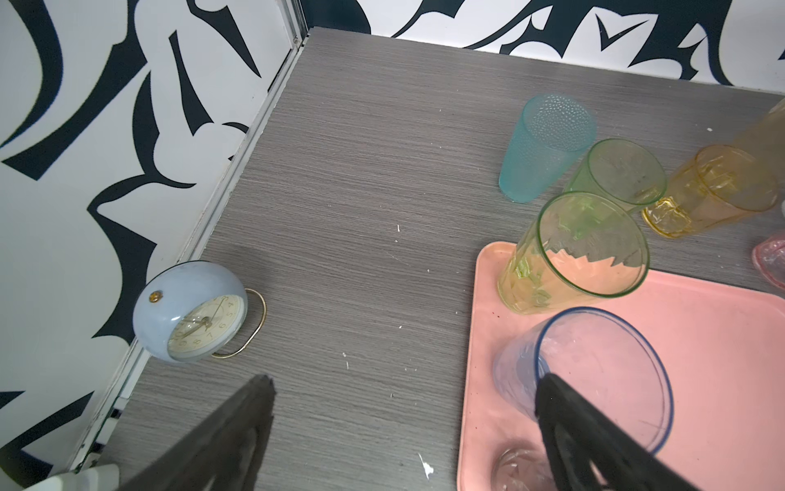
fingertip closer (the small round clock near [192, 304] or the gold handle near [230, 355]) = small round clock
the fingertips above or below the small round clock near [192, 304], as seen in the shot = below
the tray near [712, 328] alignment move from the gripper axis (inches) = 14 right; 6 down
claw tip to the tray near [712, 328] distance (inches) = 17
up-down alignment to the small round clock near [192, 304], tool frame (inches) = 3 down
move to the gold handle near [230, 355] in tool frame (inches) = 7 left; 6 down; 6 forward
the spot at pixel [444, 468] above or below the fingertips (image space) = below
